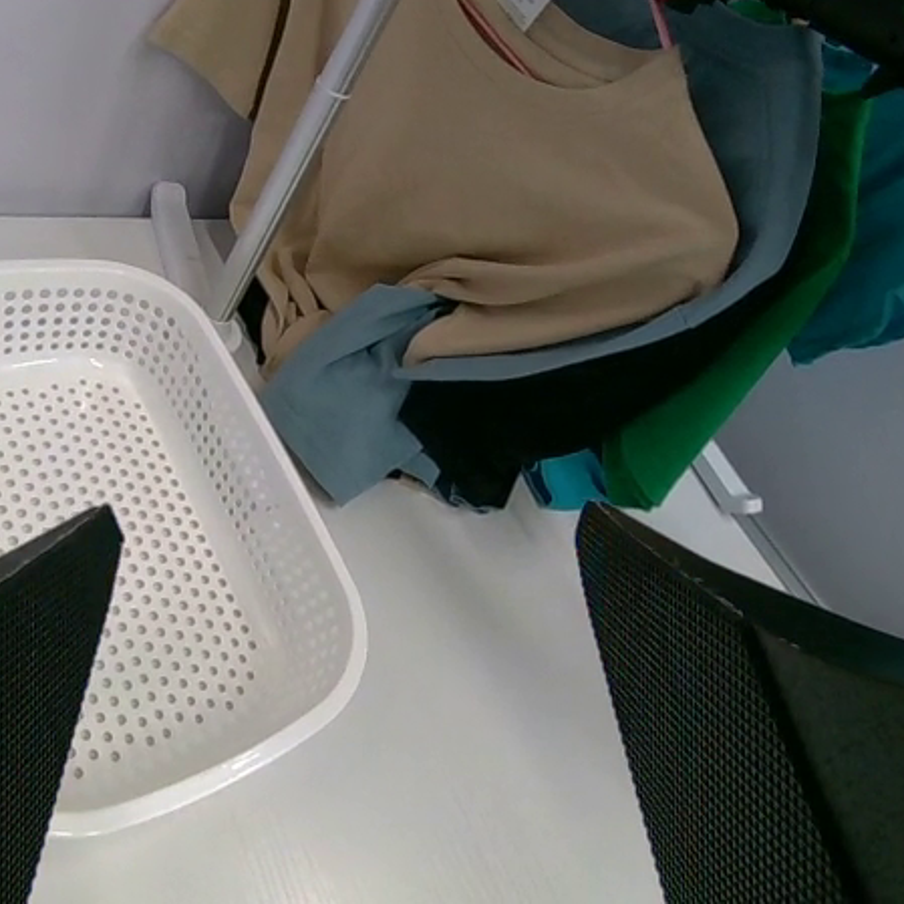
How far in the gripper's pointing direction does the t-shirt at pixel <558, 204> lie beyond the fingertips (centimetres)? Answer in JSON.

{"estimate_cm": 37}

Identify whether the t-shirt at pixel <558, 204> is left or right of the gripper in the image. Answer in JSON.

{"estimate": "right"}

